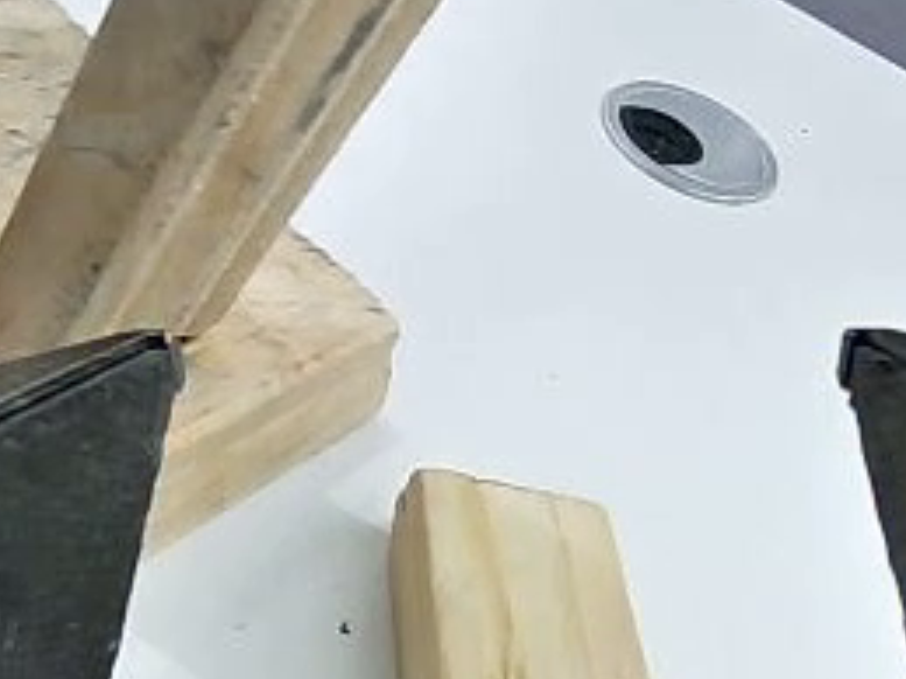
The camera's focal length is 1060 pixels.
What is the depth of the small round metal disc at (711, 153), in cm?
32.1
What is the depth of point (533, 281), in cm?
25.5
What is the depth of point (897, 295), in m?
0.298
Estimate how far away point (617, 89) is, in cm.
33.1
